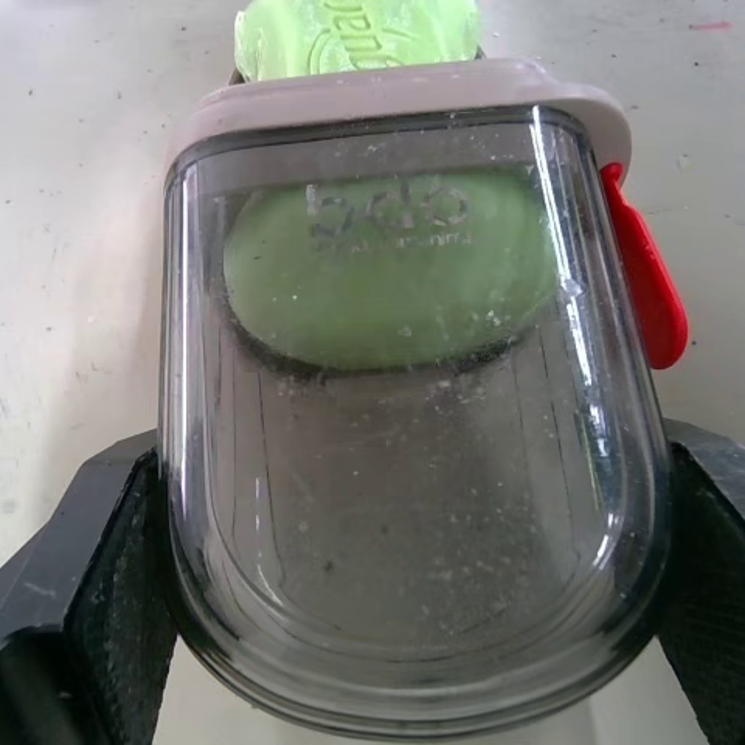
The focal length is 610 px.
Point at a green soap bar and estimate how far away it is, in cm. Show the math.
Pixel: (376, 272)
Endpoints: (227, 289), (553, 255)
Size in pixels = √((553 - 227)² + (289 - 255)²) = 328 px
Physical size ≈ 4.5 cm
Distance = focal length · physical size / size in pixels = 610 · 4.5 / 328 = 8.4 cm
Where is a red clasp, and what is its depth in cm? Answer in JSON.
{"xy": [652, 272], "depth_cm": 10.2}
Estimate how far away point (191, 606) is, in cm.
7.3
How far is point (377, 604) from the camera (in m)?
0.073
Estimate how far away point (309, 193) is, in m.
0.087
